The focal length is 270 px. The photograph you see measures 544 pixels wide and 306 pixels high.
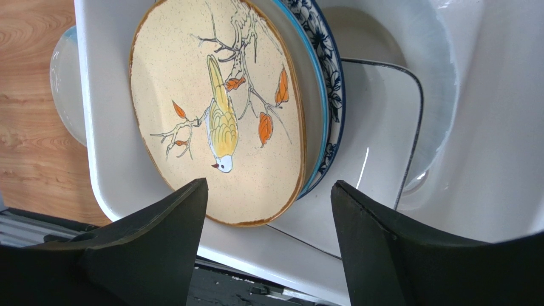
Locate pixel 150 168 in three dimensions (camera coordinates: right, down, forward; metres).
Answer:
(-0.131, 0.018, 0.303)

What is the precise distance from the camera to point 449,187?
0.290 m

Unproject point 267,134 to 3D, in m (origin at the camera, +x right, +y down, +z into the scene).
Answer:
(-0.001, -0.013, 0.209)

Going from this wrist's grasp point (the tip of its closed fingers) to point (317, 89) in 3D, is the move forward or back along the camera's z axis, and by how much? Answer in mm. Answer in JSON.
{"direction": "forward", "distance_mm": 36}

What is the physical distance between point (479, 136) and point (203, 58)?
10.77 inches

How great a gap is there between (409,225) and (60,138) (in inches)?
24.94

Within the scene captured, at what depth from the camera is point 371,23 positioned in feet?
0.683

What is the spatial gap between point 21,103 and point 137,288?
2.218ft

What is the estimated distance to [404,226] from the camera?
3.20 inches

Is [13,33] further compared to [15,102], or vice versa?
[15,102]

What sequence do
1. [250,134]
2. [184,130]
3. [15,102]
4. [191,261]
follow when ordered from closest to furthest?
[191,261] → [250,134] → [184,130] → [15,102]

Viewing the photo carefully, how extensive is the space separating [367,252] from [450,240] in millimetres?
30

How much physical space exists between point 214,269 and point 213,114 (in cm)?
32.5

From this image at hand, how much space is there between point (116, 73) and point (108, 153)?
77 mm

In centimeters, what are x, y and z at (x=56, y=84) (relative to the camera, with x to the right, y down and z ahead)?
(-37.7, -12.1, 48.3)

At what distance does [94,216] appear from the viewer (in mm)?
547

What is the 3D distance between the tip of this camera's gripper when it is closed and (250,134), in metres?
0.079

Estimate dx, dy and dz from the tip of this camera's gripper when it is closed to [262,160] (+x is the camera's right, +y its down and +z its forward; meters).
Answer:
(-0.004, -0.010, 0.069)

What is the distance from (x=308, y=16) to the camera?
17.2 centimetres

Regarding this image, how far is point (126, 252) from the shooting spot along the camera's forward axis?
68 millimetres

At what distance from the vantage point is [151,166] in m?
0.304

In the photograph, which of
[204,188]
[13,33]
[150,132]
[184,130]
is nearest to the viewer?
[204,188]

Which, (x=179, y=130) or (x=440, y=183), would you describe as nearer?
(x=179, y=130)

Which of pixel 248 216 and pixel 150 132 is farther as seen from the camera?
pixel 150 132

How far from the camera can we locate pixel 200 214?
0.136 metres

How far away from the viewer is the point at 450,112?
0.188 m

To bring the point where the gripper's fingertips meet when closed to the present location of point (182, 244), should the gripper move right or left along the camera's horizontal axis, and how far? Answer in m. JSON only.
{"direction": "left", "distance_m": 0.034}
